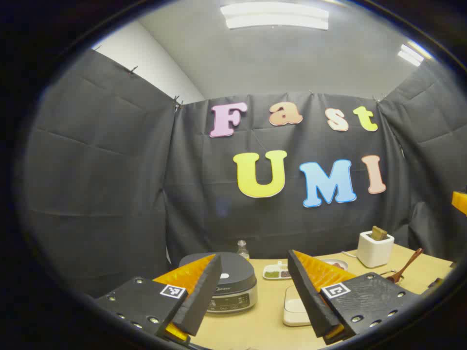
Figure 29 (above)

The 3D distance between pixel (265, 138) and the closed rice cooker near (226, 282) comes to 101cm.
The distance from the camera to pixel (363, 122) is 88cm.
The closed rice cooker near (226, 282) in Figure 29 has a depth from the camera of 26cm.
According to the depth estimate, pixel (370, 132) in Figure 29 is 85cm from the camera.
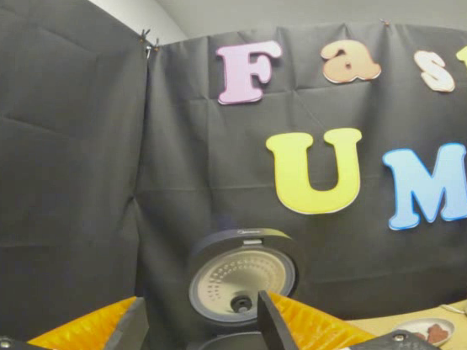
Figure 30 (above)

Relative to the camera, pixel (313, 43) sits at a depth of 109cm.
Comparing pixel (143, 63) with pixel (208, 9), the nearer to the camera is pixel (143, 63).
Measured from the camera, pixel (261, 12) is 248cm away.
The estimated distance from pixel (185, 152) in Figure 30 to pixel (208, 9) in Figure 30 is 245cm.
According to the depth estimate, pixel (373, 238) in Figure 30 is 85cm from the camera.
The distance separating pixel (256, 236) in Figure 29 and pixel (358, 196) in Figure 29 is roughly 75cm.
